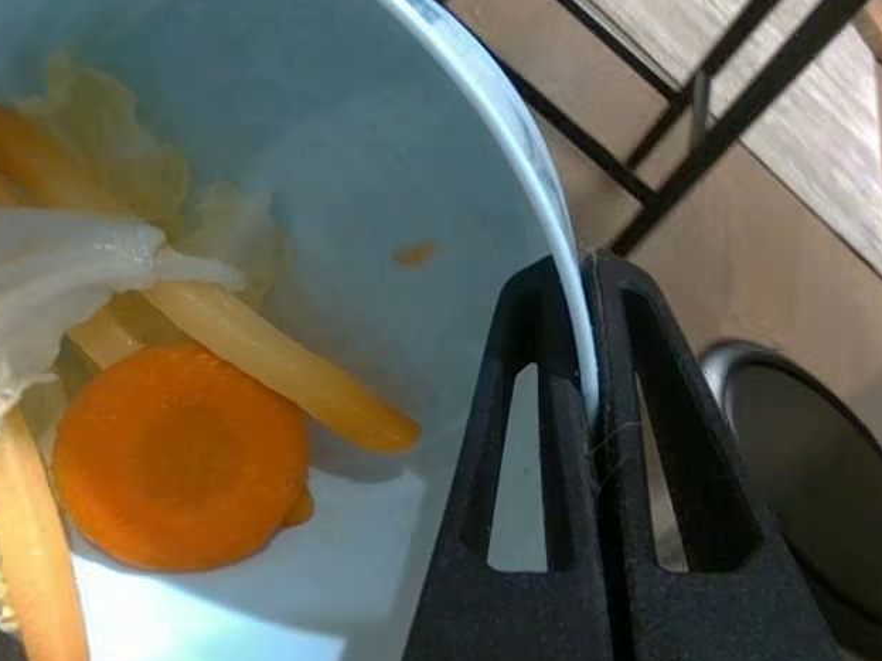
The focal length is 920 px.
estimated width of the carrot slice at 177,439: 4 centimeters
